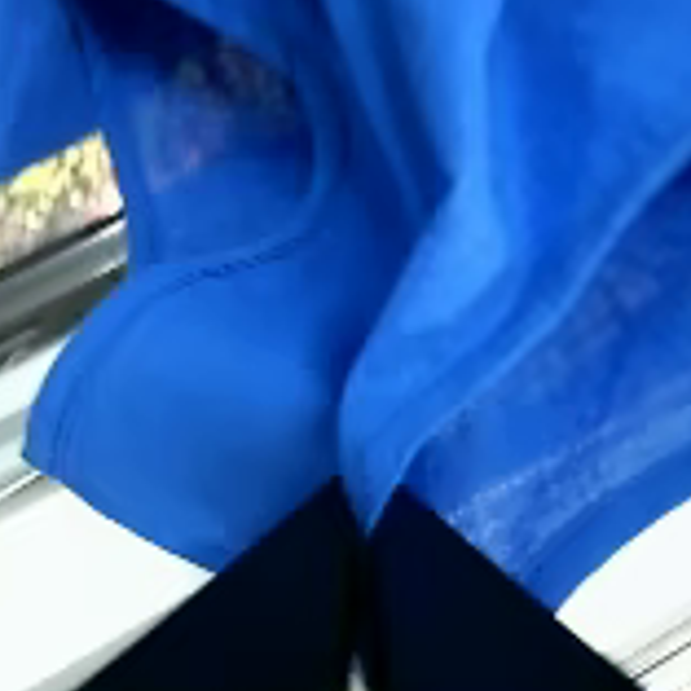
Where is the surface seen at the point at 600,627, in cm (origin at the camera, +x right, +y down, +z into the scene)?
(10.7, 11.8, 44.2)

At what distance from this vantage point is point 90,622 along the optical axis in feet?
1.208

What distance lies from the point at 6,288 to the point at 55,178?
3.8 centimetres

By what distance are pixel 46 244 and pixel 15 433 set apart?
0.207 ft

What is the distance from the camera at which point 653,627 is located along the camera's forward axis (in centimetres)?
45.1

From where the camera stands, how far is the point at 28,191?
1.044ft

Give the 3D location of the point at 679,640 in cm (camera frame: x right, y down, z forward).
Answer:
(14.4, 12.7, 45.6)

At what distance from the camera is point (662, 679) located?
1.502 ft

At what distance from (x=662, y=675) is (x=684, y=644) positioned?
1.6 cm

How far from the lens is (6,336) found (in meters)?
0.331

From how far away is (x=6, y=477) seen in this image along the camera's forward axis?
343mm

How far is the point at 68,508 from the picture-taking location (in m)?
0.351

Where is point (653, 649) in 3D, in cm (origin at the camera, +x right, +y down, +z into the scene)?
(13.2, 13.0, 45.3)

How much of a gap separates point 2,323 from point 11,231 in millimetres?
30

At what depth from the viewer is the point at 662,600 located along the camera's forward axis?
44.8 centimetres

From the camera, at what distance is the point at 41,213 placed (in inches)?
12.67
